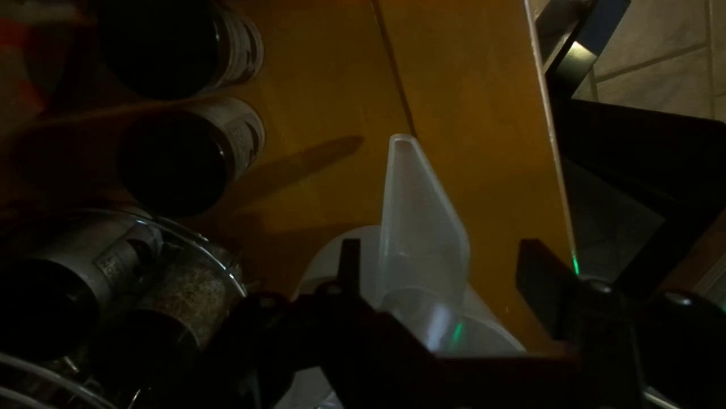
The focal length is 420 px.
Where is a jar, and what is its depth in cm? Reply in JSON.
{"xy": [190, 148], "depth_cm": 16.9}
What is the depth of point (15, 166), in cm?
25.4
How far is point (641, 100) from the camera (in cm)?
100.7
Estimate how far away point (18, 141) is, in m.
0.250
